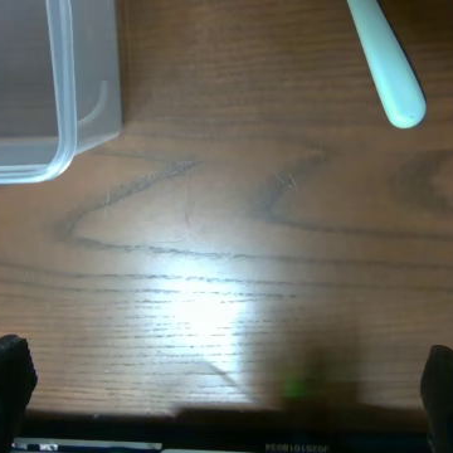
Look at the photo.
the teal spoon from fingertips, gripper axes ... Right 9.9 cm, up 4.7 cm and forward 17.2 cm.
